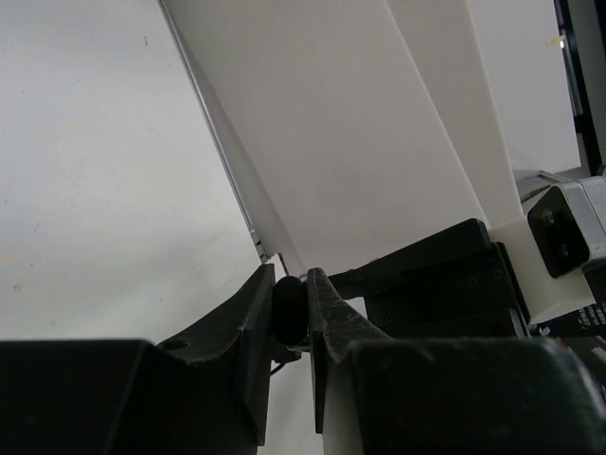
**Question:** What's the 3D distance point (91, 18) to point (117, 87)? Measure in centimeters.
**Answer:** I get 10 cm.

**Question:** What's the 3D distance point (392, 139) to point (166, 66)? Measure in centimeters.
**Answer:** I get 46 cm.

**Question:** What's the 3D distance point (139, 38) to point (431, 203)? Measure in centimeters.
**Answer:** I get 64 cm.

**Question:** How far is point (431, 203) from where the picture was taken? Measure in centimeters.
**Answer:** It's 81 cm away.

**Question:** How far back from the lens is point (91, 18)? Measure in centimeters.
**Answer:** Around 51 cm.

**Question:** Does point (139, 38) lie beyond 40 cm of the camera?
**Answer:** Yep

